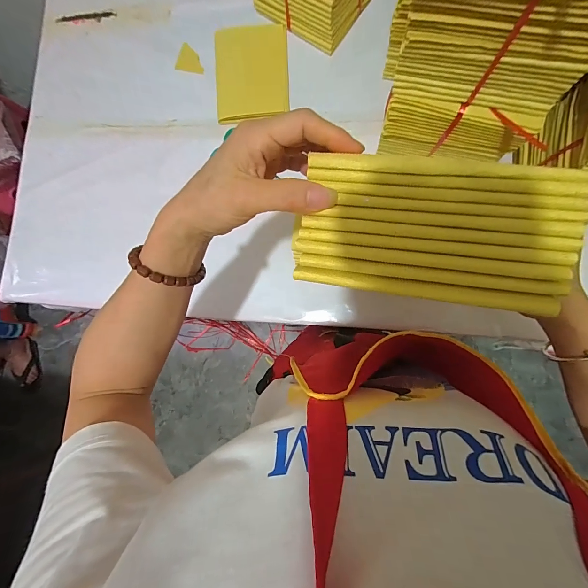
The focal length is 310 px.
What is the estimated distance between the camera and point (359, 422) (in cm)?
19.7

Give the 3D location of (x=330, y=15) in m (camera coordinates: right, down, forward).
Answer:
(0.053, -0.409, 0.453)

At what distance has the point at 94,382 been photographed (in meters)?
0.259

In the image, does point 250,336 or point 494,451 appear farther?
point 250,336

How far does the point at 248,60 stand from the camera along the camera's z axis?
1.726 ft

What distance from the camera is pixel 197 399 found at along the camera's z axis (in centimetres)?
140.1

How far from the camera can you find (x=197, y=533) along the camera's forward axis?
0.164 metres

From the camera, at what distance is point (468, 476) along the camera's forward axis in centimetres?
17.0

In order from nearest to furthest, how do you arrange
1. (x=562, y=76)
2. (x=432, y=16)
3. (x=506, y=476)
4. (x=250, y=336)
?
(x=506, y=476)
(x=432, y=16)
(x=562, y=76)
(x=250, y=336)

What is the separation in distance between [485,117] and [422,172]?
241mm

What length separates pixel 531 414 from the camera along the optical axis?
200mm

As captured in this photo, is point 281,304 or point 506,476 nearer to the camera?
point 506,476

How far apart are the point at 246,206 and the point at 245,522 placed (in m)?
0.179

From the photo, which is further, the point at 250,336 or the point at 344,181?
the point at 250,336

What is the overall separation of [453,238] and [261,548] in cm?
20.0

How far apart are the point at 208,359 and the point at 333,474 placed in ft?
4.348

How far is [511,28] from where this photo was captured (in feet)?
0.806

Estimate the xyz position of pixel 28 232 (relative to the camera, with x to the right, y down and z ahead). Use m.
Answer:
(-0.462, -0.107, 0.537)

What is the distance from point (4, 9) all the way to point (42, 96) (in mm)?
1248

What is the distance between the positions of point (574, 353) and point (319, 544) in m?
0.260

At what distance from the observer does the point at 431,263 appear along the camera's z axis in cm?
19.5

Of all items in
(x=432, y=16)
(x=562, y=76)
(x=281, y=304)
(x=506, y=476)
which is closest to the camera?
(x=506, y=476)

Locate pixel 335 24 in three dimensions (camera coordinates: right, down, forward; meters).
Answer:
(0.063, -0.409, 0.468)
